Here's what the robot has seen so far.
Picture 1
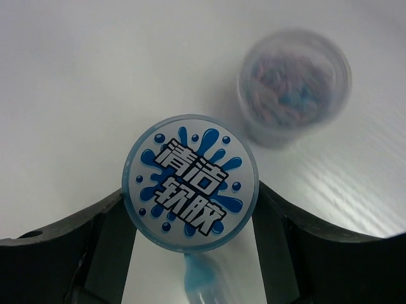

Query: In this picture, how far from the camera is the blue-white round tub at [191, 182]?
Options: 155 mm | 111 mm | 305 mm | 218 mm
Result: 111 mm
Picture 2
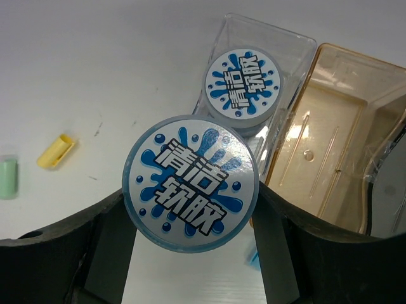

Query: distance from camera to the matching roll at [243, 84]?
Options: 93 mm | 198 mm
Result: 198 mm
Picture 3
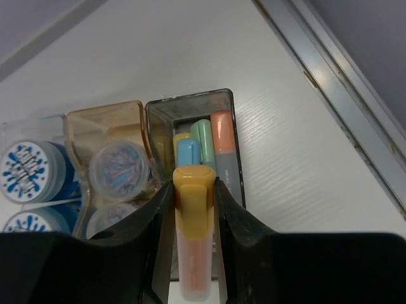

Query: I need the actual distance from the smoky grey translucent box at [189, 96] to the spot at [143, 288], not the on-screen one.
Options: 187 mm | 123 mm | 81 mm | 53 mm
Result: 187 mm
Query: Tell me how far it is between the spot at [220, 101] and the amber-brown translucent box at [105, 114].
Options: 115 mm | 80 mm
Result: 115 mm
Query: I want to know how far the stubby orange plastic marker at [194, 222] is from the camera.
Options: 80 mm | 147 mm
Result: 147 mm
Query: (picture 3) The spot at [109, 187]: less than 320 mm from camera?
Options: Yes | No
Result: Yes
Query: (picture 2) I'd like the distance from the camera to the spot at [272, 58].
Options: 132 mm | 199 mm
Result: 199 mm
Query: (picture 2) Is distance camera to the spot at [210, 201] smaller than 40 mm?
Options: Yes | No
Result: No
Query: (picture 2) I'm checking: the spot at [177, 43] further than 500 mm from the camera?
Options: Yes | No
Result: No
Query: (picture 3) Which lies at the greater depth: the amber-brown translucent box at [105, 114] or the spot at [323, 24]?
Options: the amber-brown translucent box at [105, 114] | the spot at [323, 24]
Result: the spot at [323, 24]
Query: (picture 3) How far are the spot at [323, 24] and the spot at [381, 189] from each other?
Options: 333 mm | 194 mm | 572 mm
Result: 194 mm
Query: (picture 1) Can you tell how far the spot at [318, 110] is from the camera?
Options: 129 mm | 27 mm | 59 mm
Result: 129 mm
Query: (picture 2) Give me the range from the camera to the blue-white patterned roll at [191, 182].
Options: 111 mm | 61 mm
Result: 111 mm
